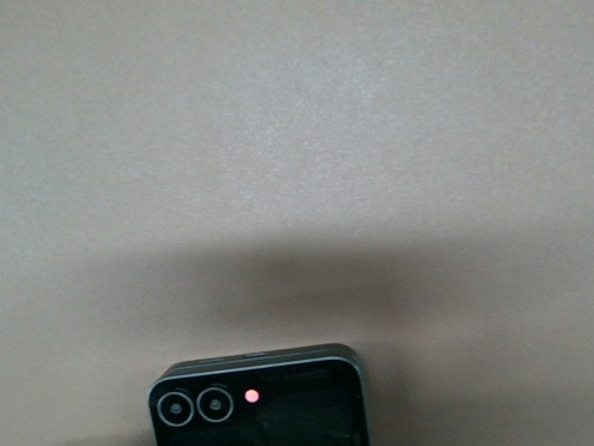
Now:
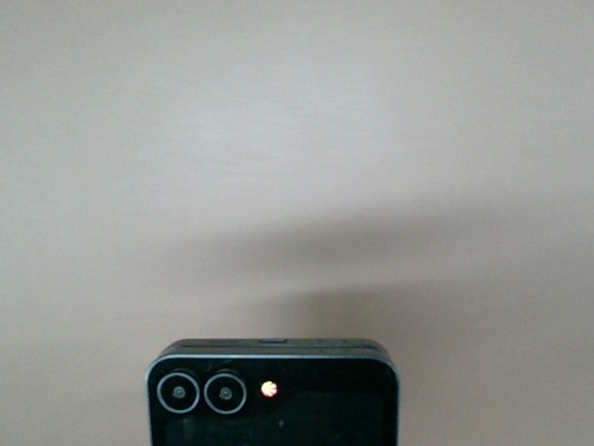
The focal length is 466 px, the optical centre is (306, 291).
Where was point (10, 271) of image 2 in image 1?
[19, 195]
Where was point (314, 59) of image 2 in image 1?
out of view
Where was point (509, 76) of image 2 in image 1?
out of view
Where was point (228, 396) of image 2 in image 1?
moved
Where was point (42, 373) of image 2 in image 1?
[64, 397]
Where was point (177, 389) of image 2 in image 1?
moved
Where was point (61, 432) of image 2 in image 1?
out of view
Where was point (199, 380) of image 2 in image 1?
moved
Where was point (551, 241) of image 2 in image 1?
out of view
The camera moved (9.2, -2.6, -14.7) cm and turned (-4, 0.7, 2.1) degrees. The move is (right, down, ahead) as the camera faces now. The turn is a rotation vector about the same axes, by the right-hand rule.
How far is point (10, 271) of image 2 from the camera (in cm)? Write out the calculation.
Match in image 1: (19, 195)
Lens distortion: small
Without the rotation = (19, 195) rotated by (4, -0.7, -2.1) degrees = (2, 171)
Disparity in y = 171 - 271 = -100 px
Pixels from centre = 171 - 291 = -120 px
Depth = (focal length · move down - pixels from centre · move ahead) / disparity = (466 · (-2.6) - (-120) · (-14.7)) / (-100) = (-1211.6 - 1764) / (-100) = -2975.6 / (-100) = 29.8 cm
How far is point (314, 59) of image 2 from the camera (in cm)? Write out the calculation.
Match in image 1: out of view, so can't triangulate
Depth by eye ≈ 26.6 cm
